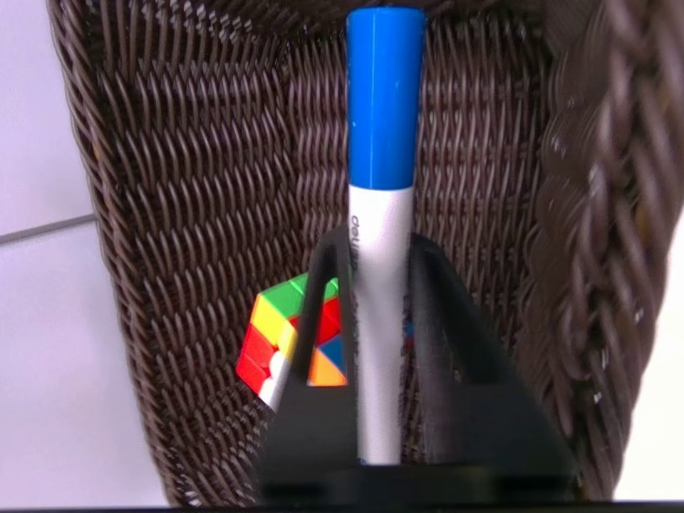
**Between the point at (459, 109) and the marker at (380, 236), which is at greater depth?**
the point at (459, 109)

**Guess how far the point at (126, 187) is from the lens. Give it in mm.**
188 millimetres

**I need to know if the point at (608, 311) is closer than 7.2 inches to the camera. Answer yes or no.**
yes

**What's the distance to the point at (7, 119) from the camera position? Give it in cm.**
16.7 centimetres

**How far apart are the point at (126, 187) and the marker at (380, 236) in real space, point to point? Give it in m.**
0.125 metres

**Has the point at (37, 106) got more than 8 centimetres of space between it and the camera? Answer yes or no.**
yes

